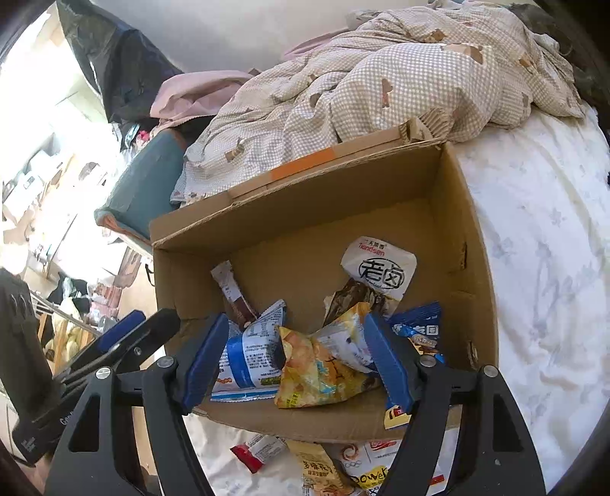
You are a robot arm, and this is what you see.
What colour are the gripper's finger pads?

The gripper's finger pads are blue.

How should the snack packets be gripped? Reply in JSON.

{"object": "snack packets", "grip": "gentle pinch on the wrapper", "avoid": "squeezing hard, which could crush the contents or burst the packet"}

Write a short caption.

A robotic gripper reaches toward packaged snacks in a cardboard box on a bed.

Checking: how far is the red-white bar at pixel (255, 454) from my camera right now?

7.6 inches.

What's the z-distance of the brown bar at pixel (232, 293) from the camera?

10.7 inches.

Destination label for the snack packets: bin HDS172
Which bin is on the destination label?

The destination label says bin HDS172.

